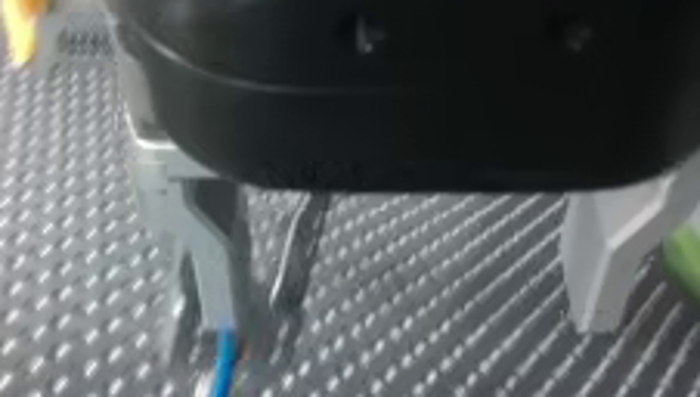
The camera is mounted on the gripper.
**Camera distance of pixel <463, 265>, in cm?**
Approx. 51.7 cm.

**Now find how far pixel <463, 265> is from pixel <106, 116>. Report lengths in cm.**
Approx. 23.0 cm.

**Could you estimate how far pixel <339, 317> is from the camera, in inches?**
Approx. 17.3 in.

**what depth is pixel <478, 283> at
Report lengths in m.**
Approx. 0.505 m.

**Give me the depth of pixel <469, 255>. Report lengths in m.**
Approx. 0.529 m.

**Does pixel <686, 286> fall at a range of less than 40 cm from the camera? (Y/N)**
N.

